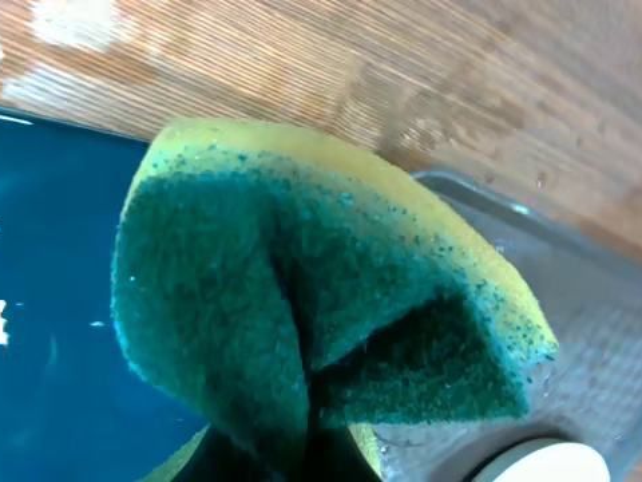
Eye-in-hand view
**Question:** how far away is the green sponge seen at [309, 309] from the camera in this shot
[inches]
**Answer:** 2.7 in

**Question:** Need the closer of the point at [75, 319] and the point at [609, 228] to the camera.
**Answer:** the point at [75, 319]

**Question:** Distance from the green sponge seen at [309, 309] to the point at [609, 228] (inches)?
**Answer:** 14.1 in

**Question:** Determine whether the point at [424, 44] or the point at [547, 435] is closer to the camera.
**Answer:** the point at [424, 44]

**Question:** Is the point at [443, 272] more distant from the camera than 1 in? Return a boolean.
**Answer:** true

